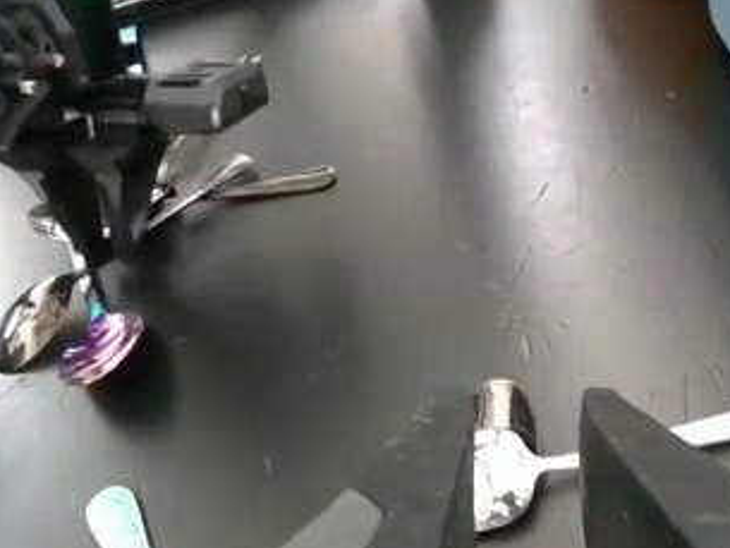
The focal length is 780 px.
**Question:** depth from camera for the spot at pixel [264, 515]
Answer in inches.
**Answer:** 12.1

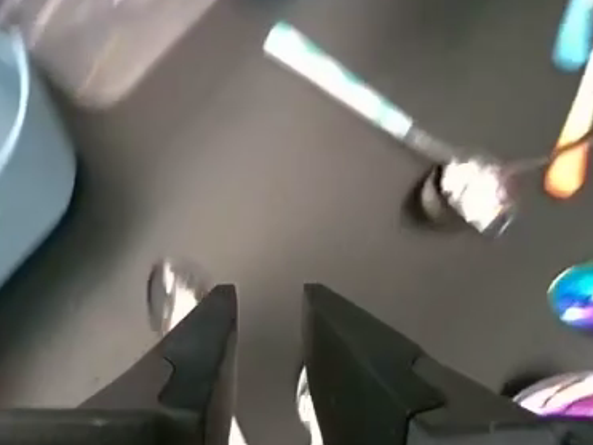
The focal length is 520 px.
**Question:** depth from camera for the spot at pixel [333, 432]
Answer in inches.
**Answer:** 3.4

